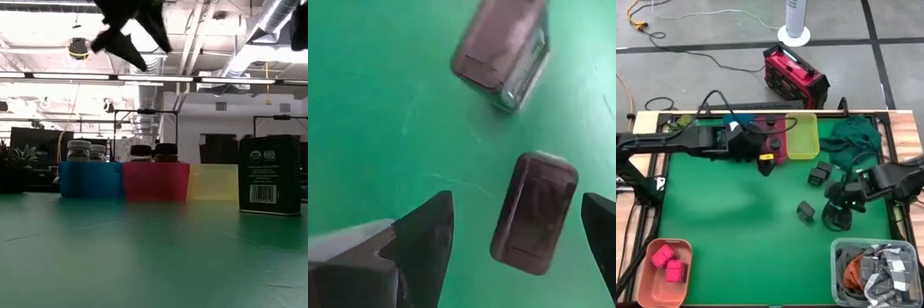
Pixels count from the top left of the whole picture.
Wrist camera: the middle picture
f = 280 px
How should the TCP move vertically in its camera image, up or down, to point straight at the black cube-like box at pixel (x=535, y=209)? Tell me briefly.
Answer: It's down.
What depth does the camera see the black cube-like box at pixel (x=535, y=209) at, in inches? Tell me briefly.
Answer: It's about 5 inches away.
